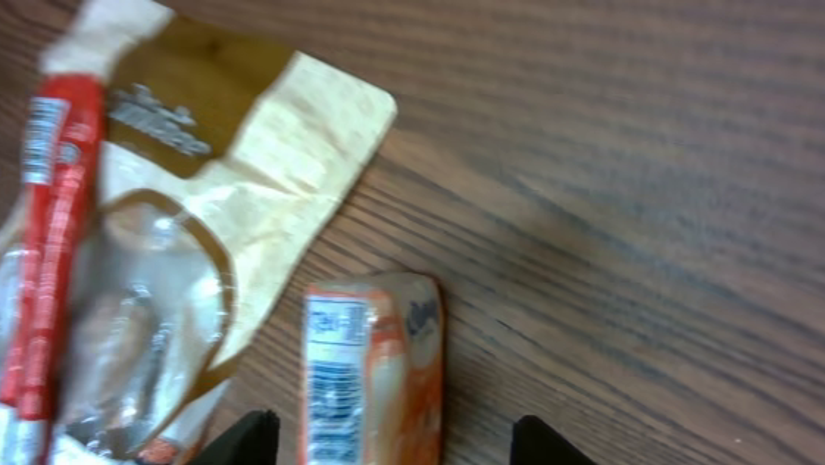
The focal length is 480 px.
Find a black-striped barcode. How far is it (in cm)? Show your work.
Location: (46, 108)
Edge pixels: (34, 183), (50, 98)
Span in the image = √((50 − 34)² + (183 − 98)²) = 86 px
Real span ≈ 3.2 cm
Distance from the camera = focal length × real span / span in the image = 480 × 3.2 / 86 = 17.9 cm
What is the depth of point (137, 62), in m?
0.186
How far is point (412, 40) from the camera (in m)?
0.170
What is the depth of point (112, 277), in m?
0.174
